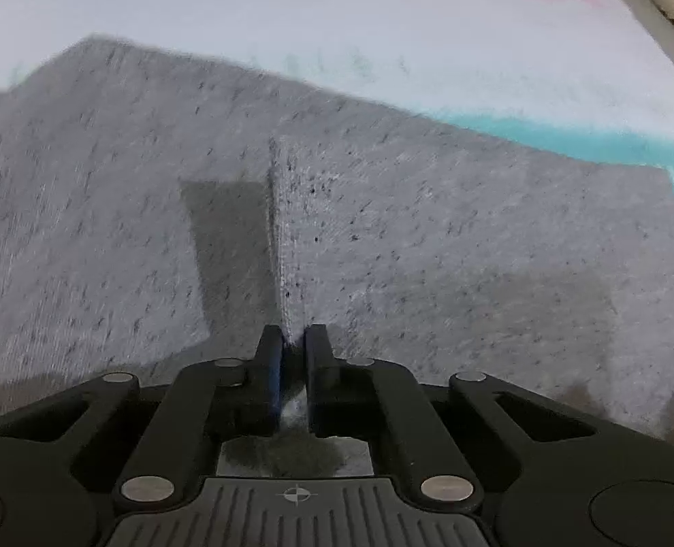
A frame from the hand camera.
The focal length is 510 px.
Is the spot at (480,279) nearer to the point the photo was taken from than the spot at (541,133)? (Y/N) Y
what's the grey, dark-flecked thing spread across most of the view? a piece of grey fabric
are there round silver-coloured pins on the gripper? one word yes
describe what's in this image A black two-fingered gripper is pinching a fold in a speckled grey cloth lying on a white surface with a teal streak.
